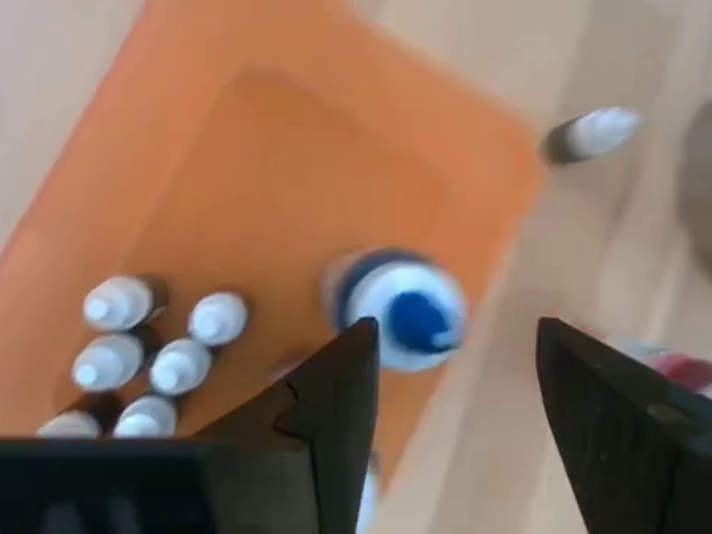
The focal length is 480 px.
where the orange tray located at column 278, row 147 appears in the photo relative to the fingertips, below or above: Above.
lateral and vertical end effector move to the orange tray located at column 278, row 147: Left by 6 centimeters, up by 3 centimeters.
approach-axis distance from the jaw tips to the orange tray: 11 centimeters.
